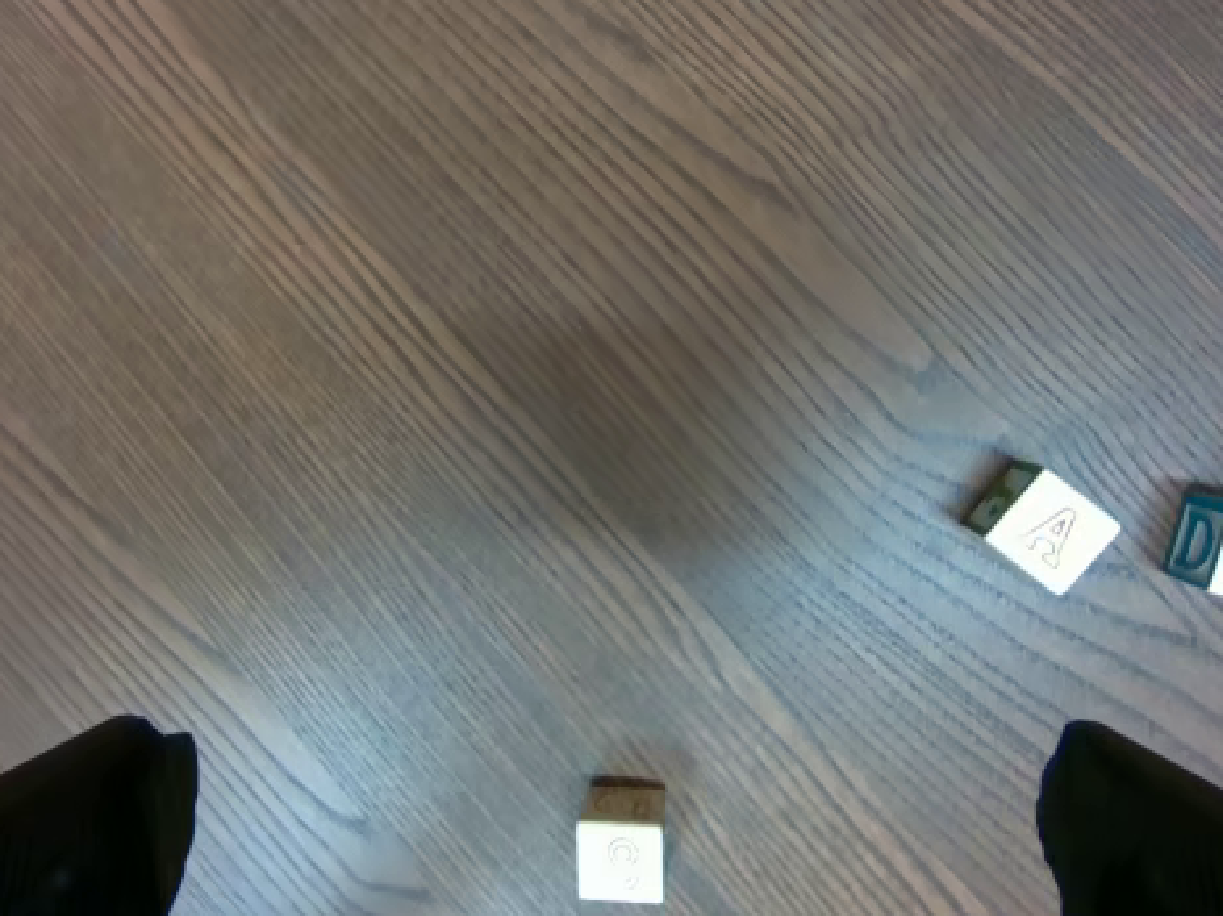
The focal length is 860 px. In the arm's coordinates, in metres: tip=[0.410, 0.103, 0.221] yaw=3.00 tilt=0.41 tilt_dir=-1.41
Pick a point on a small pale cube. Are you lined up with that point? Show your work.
Small pale cube: at (619, 830)
Spot straight below the gripper: (658, 520)
Error right in the picture ≈ -0.011 m
Error up in the picture ≈ -0.108 m
Picture right, in the arm's axes = (cos(yaw), sin(yaw)) = (cos(3.00), sin(3.00)) = (-0.990, 0.141)
Picture up, in the arm's axes = (-sin(yaw), cos(yaw)) = (-0.141, -0.990)
Move = error right · picture right + error up · picture up = -0.011 · (-0.990, 0.141) + (-0.108) · (-0.141, -0.990) = (0.026, 0.105) m
Target = tip + move = (0.410, 0.103) + (0.026, 0.105) = (0.436, 0.208) m
Distance to move = √(0.026² + 0.105²) = 0.108 m
Lined up (within 0.02 m)? 0.108 ≥ 0.02, so no
